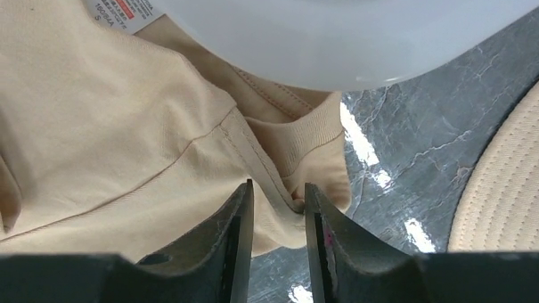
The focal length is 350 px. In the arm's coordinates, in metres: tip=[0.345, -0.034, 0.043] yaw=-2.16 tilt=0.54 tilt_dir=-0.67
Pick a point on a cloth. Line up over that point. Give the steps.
Cloth: at (131, 135)
Spot straight below the gripper: (277, 178)
Error right in the picture ≈ -0.067 m
Error up in the picture ≈ 0.020 m
Picture right, in the arm's axes = (cos(yaw), sin(yaw)) = (cos(-2.16), sin(-2.16)) = (-0.556, -0.831)
Picture up, in the arm's axes = (-sin(yaw), cos(yaw)) = (0.831, -0.556)
Move = error right × picture right + error up × picture up = -0.067 × (-0.556, -0.831) + 0.020 × (0.831, -0.556) = (0.054, 0.045) m
Target = tip + move = (0.345, -0.034) + (0.054, 0.045) = (0.399, 0.011) m
Length of the move = √(0.054² + 0.045²) = 0.070 m
Lined up to begin with (within 0.02 m)? 0.070 ≥ 0.02, so no
